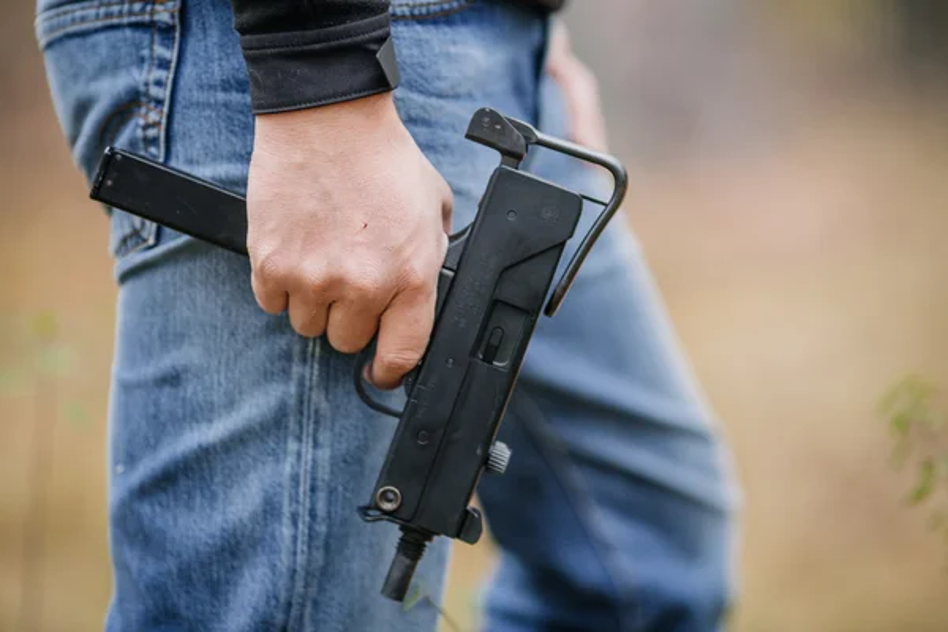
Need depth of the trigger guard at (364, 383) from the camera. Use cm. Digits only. 78.1
